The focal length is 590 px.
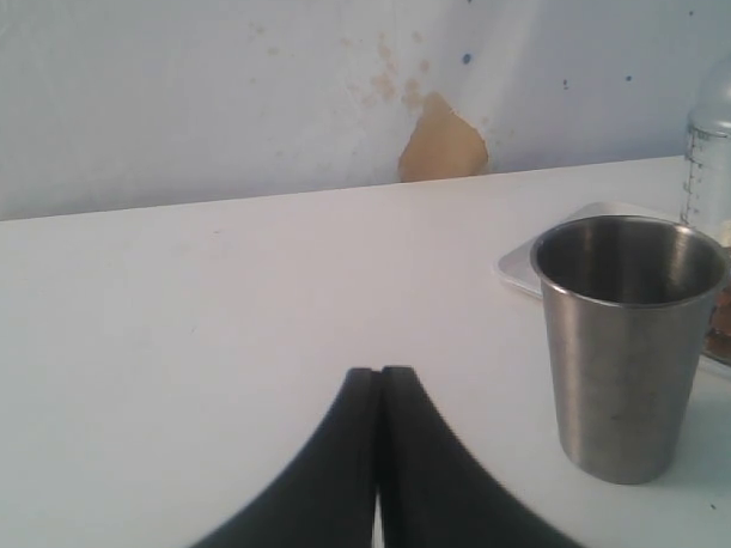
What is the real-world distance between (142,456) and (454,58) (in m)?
0.54

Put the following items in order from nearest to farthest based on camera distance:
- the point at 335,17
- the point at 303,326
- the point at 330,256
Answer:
the point at 303,326
the point at 330,256
the point at 335,17

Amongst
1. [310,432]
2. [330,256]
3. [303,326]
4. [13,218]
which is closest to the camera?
[310,432]

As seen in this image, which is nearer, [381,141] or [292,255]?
[292,255]

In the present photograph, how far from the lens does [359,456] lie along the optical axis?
0.274 feet

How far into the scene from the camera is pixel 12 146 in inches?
31.41

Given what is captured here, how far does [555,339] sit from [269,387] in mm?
221

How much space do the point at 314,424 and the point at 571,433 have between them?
16.1 centimetres

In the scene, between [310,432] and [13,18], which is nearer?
[310,432]

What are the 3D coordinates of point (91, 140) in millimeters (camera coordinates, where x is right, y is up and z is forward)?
(-365, 178, 786)

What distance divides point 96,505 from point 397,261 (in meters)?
0.32

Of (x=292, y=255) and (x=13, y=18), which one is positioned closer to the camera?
(x=292, y=255)

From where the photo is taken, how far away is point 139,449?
39.8 cm

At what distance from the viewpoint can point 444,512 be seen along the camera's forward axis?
7.0 centimetres

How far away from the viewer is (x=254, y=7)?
68.1cm

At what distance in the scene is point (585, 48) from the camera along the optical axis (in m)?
0.68

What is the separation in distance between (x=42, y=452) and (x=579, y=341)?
35.3 cm

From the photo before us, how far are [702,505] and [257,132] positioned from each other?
2.068 feet

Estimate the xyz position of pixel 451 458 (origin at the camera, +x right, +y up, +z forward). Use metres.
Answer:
(0.012, -0.025, 0.083)

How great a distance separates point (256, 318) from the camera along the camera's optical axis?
516 millimetres

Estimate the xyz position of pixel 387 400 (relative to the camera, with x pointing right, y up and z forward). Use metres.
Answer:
(0.004, -0.021, 0.100)

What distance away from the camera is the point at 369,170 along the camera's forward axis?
782mm

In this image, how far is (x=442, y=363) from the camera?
431 mm
